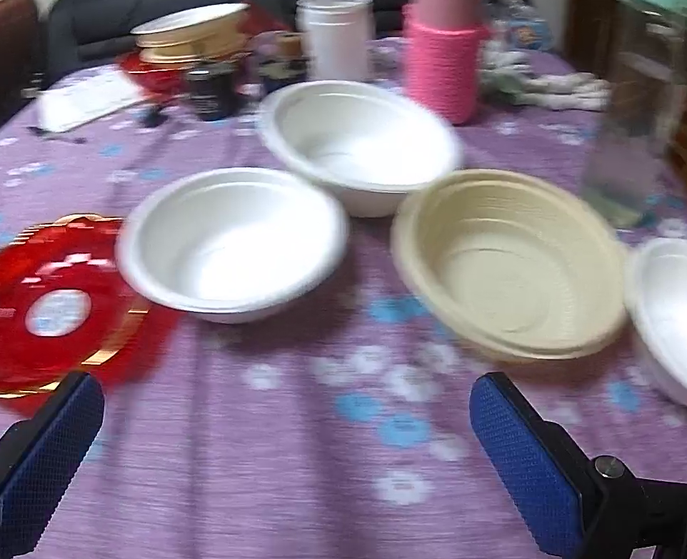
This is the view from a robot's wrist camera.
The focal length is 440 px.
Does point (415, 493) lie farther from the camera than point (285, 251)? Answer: No
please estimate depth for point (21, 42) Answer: I'd say 123.3 centimeters.
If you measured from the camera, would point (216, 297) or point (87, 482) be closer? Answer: point (87, 482)
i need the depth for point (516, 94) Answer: Roughly 45.6 centimeters from the viewpoint.
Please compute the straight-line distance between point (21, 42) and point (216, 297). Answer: Roughly 182.1 centimeters.
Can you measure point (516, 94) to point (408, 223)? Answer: Around 32.5 centimeters.
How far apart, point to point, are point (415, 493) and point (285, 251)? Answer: They're about 16.8 centimeters apart.
